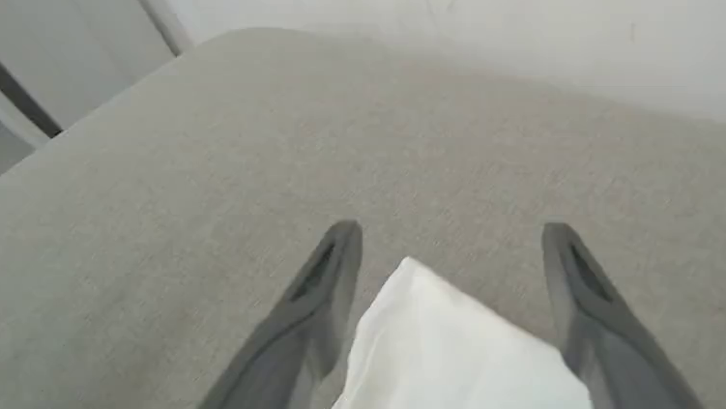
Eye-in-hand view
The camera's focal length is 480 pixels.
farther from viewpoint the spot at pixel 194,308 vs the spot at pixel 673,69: the spot at pixel 673,69
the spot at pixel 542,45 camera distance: 20.4 inches
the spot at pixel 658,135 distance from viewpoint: 13.3 inches
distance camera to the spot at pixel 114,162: 17.7 inches
